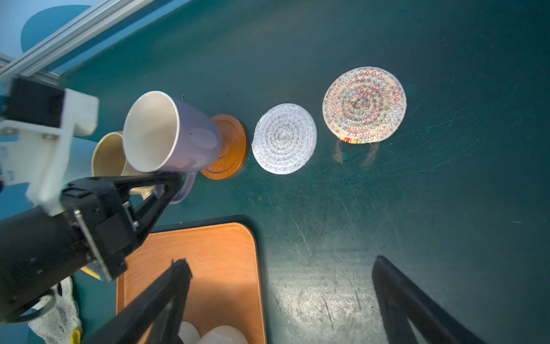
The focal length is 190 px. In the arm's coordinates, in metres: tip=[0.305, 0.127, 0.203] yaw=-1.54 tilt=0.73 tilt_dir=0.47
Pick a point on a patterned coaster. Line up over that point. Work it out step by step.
Patterned coaster: pixel (365, 99)
Where the gripper would land: (323, 222)
Gap right in the picture ≈ 0.066 m
Gap up in the picture ≈ 0.158 m
Picture right, in the arm's axes = (cos(yaw), sin(yaw)) = (cos(-1.54), sin(-1.54)) = (0.031, -1.000)
Picture up, in the arm's axes = (-sin(yaw), cos(yaw)) = (1.000, 0.031)
Move = gap right × picture right + gap up × picture up = 0.066 × (0.031, -1.000) + 0.158 × (1.000, 0.031) = (0.160, -0.061) m
Target = tip + move = (0.305, 0.127) + (0.160, -0.061) = (0.465, 0.066) m
Distance to move = √(0.160² + (-0.061)²) = 0.171 m
Lined up already (within 0.02 m)? 0.171 ≥ 0.02, so no
